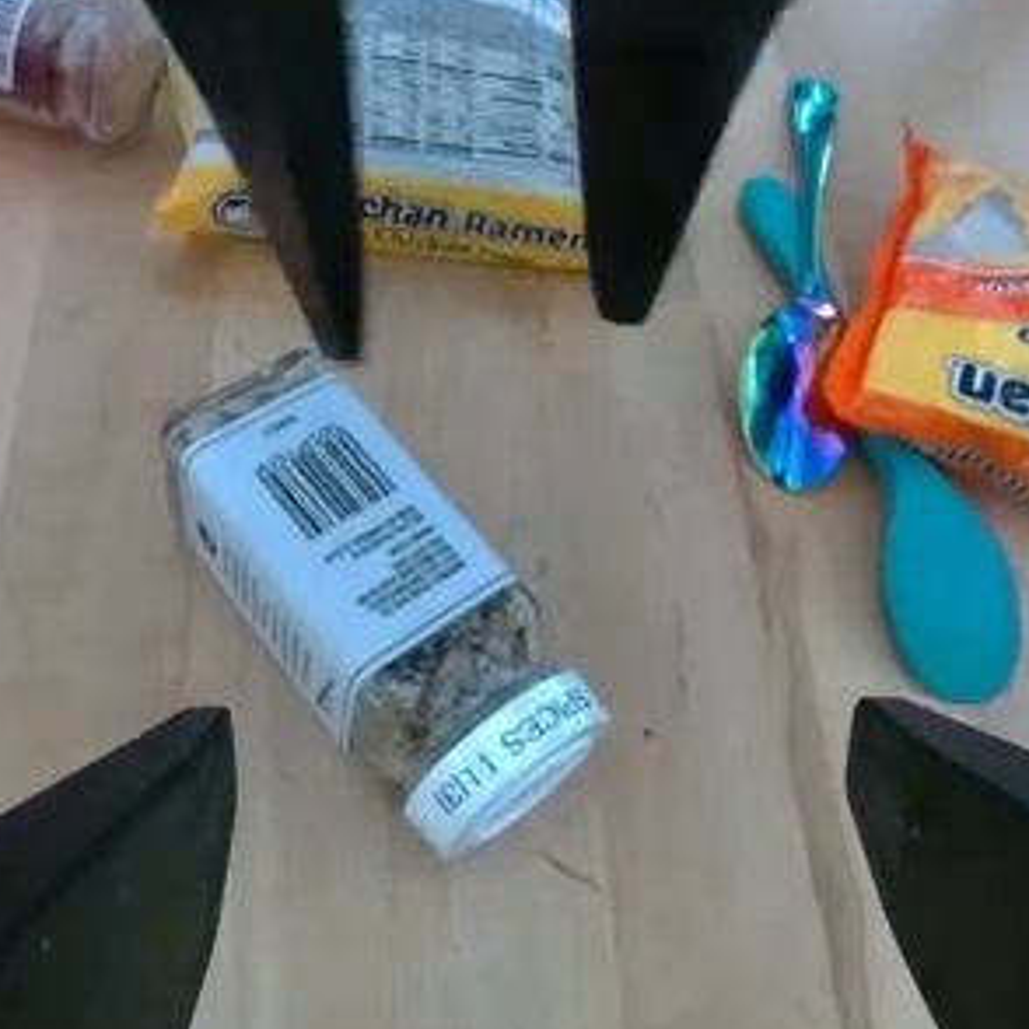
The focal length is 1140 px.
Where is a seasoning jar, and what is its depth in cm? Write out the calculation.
Pixel: (386, 603)
Edge pixels: (283, 669), (467, 522)
Size in pixels = sqrt((467 - 283)**2 + (669 - 522)**2) = 236 px
Actual size ~ 4.9 cm
Depth = focal length * actual size / size in pixels = 1140 * 4.9 / 236 = 23.7 cm
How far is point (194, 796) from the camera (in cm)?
9.2
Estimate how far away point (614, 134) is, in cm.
20.8
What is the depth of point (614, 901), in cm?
24.2
